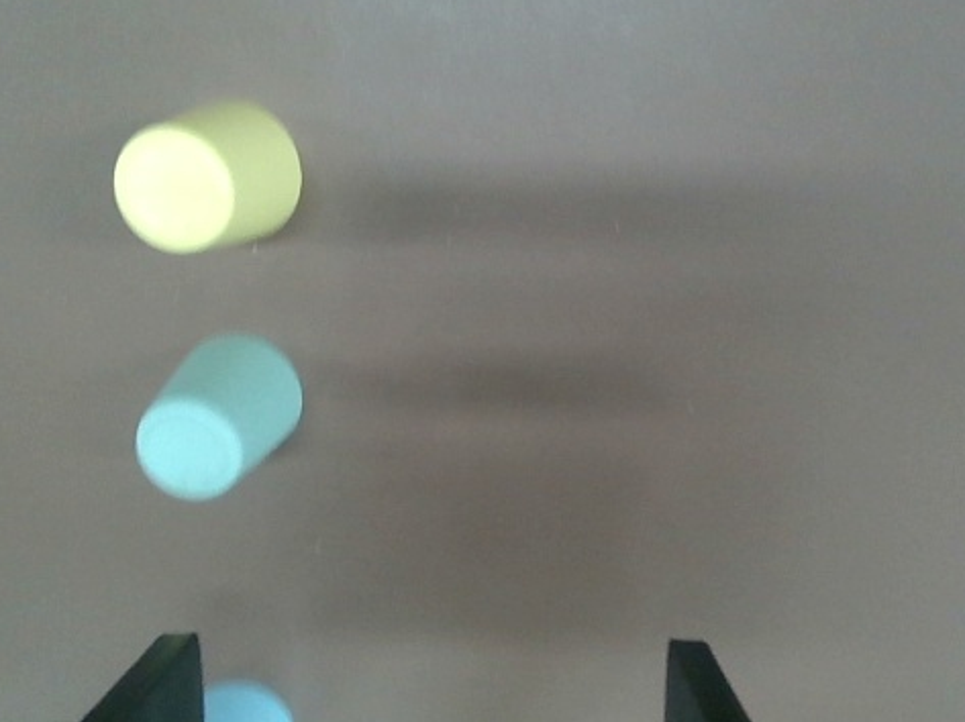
forward fingertip travel left to the yellow cup: 210 mm
the yellow cup left or right of hand: Left
Wrist camera up/down from the gripper axis toward the yellow cup: Up
